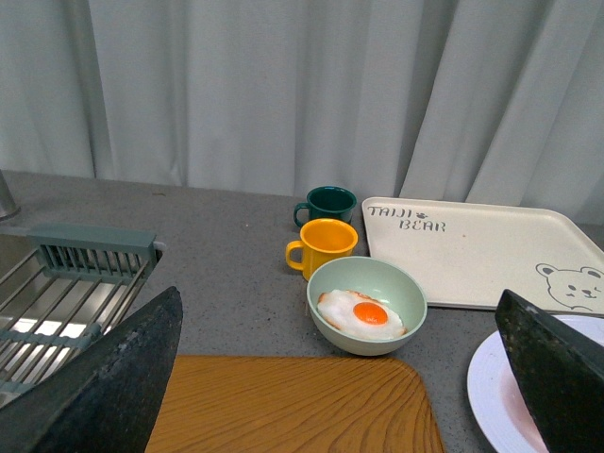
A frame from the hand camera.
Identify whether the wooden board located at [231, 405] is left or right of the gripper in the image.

left

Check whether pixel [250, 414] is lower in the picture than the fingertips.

Yes

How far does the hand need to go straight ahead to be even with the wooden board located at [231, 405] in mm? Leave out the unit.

145

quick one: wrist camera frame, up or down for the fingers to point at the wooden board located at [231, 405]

down

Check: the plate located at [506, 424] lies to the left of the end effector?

No

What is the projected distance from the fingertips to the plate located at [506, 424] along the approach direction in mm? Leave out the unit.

126

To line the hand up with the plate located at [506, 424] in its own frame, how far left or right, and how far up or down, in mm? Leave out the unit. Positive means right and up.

(176, -248)

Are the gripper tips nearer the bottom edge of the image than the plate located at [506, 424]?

No

